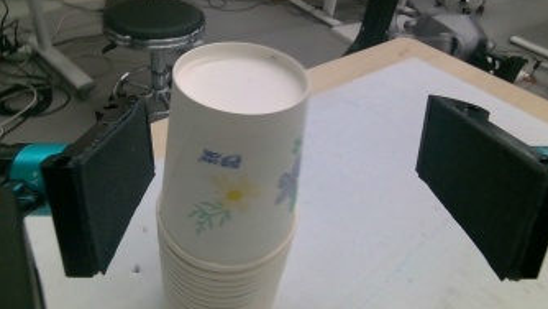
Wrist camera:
Would a sticker reading 'bigger of the pair' be misplaced if it went on the yellow flower at (235,189) rather than the paper cup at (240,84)? yes
Holding which one near the lens would still let the robot see more of the scene, the yellow flower at (235,189) or the paper cup? the yellow flower
Sweeping your gaze up the frame from its lower edge, which would you notice first, the yellow flower at (235,189) or the paper cup? the yellow flower
